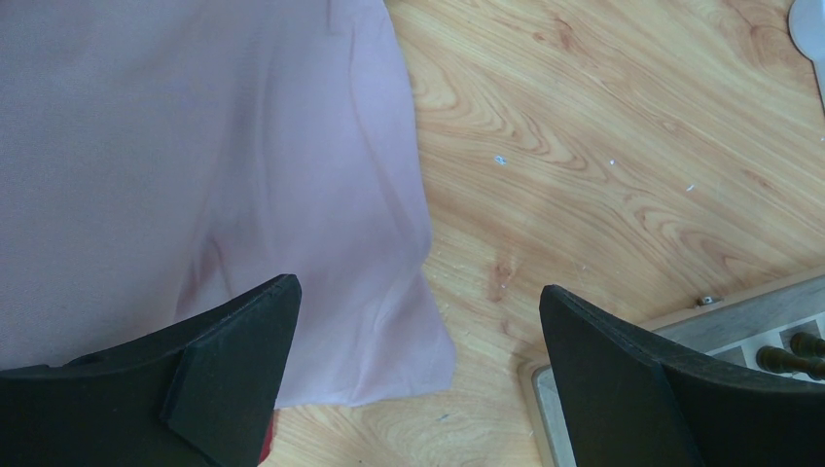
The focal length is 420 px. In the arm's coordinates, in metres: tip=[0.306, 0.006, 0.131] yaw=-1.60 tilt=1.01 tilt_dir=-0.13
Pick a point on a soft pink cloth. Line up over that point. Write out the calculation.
Soft pink cloth: pixel (195, 146)
Spot straight below the gripper: (396, 290)
Gap right in the image ≈ -0.085 m
Gap up in the image ≈ 0.051 m
Image right, in the arm's axes = (cos(yaw), sin(yaw)) = (cos(-1.60), sin(-1.60)) = (-0.029, -1.000)
Image up, in the arm's axes = (-sin(yaw), cos(yaw)) = (1.000, -0.029)
Move = gap right · image right + gap up · image up = -0.085 · (-0.029, -1.000) + 0.051 · (1.000, -0.029) = (0.053, 0.084) m
New position = tip + move = (0.306, 0.006) + (0.053, 0.084) = (0.359, 0.090) m
Length of the move = √(0.053² + 0.084²) = 0.099 m
Lined up to begin with (within 0.02 m)? 0.099 ≥ 0.02, so no
